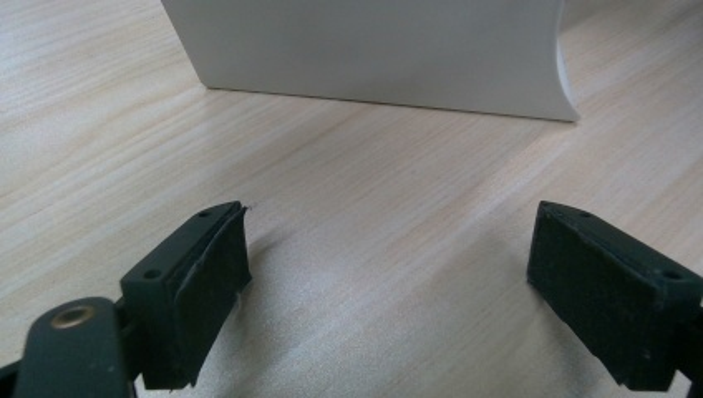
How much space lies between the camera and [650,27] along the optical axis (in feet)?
0.516

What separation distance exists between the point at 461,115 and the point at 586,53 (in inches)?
2.69

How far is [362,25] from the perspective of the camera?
0.094 meters

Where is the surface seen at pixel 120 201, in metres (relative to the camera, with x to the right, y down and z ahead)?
(-0.075, 0.001, 0.116)

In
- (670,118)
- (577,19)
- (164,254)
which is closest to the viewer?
(164,254)

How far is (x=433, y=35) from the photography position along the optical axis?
93 millimetres

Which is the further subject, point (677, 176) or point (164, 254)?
point (677, 176)

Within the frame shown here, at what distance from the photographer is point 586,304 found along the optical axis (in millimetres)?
71

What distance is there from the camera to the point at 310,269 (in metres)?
0.104

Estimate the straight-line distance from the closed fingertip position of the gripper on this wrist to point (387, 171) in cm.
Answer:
1.8

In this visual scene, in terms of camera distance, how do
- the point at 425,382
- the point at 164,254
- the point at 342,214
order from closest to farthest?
the point at 164,254
the point at 425,382
the point at 342,214

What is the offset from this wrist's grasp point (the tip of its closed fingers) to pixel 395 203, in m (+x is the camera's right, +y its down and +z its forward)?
(0.004, -0.006, 0.001)

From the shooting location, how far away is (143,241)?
4.30 inches

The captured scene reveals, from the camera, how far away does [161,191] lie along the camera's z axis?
0.118 metres

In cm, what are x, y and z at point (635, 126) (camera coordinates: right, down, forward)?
(10.4, -2.7, 13.1)

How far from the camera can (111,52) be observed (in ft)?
0.490

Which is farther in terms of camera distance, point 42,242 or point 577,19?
point 577,19

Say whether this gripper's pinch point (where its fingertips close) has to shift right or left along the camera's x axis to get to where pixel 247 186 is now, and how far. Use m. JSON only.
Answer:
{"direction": "left", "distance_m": 0.043}

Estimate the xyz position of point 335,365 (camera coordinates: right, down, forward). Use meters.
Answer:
(-0.004, 0.043, 0.092)

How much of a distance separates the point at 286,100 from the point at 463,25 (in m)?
0.069

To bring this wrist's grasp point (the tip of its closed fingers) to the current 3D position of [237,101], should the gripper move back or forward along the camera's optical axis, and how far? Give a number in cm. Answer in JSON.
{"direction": "forward", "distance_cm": 2.2}

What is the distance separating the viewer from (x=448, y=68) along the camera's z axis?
102mm

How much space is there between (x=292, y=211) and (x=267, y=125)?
3.7 cm

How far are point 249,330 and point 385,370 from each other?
0.122 feet

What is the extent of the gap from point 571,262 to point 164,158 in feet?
0.406

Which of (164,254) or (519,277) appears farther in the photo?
(519,277)
